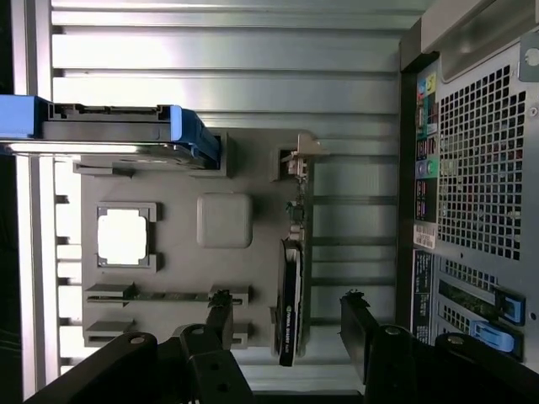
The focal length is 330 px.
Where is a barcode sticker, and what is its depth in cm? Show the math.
Location: (424, 233)
Edge pixels: (424, 225), (424, 247)
Size in pixels = 247 − 225 = 22 px
Real size ≈ 1.8 cm
Distance from the camera = focal length × real size ÷ size in pixels = 330 × 1.8 ÷ 22 = 27.0 cm
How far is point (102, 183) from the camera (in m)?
0.308
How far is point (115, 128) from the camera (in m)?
0.160
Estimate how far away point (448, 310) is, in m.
0.281
